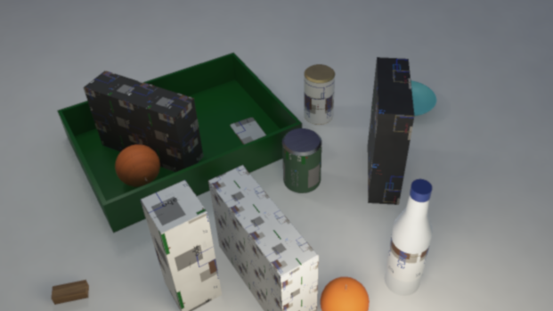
Pick the farther one: the block located at [69, 291] or point [180, 88]. Format: JSON
Answer: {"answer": "point [180, 88]"}
Please tell me the depth of the bottle located at [410, 241] as seen from the camera. Use metres. Format: JSON
Answer: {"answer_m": 0.806}
Can you estimate how far the box located at [389, 130] is from point [180, 88] (metres)? Format: JSON
Answer: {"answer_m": 0.555}
need distance point [339, 157] to the bottle located at [410, 241]
Use metres. Format: JSON
Answer: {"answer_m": 0.361}
